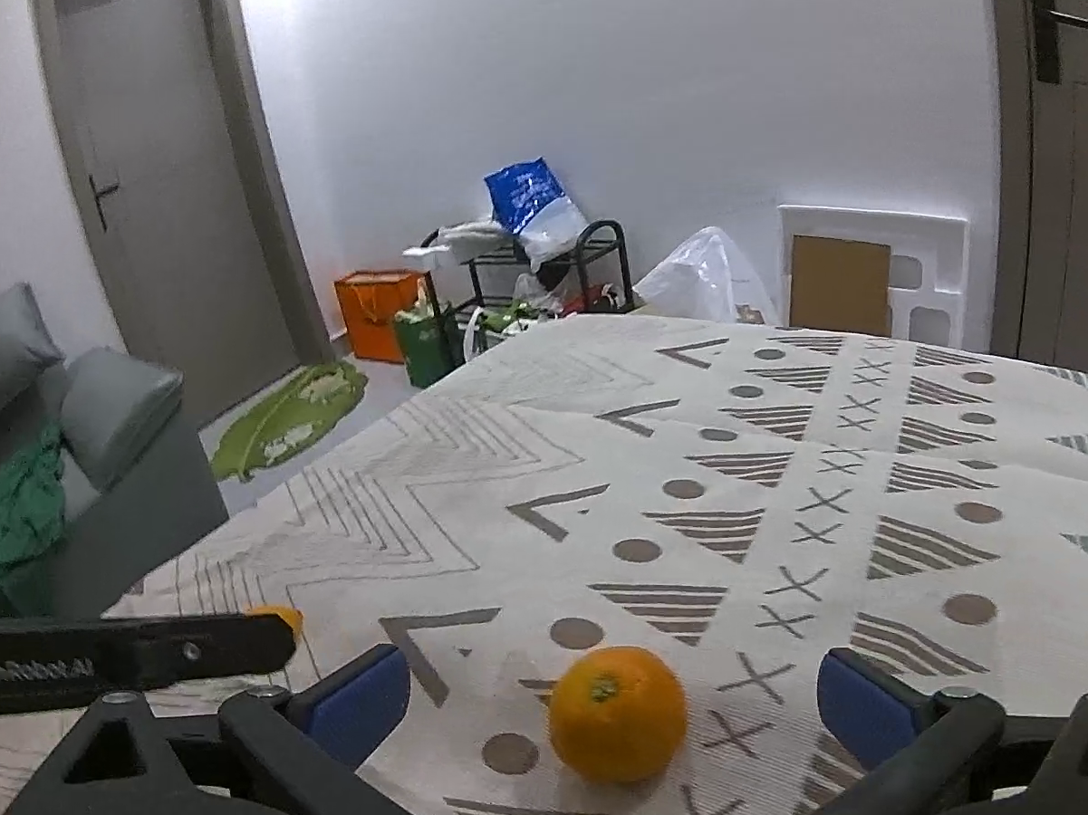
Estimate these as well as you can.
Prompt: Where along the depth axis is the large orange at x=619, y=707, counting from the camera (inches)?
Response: Close to 6.7 inches.

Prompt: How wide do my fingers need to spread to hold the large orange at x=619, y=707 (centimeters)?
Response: Approximately 3.7 centimeters.

